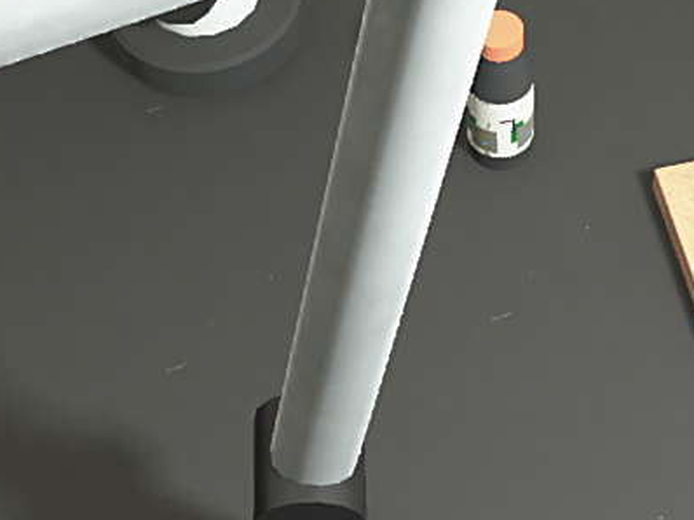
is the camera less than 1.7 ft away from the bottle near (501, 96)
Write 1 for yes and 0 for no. 0
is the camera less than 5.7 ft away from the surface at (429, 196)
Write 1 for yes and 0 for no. 1
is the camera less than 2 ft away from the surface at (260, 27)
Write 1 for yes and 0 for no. 0
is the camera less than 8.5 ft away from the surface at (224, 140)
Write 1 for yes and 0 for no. 1
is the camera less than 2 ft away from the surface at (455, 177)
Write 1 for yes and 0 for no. 0
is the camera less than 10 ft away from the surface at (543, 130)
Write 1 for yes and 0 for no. 1
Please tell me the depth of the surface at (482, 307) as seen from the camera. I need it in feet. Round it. 4
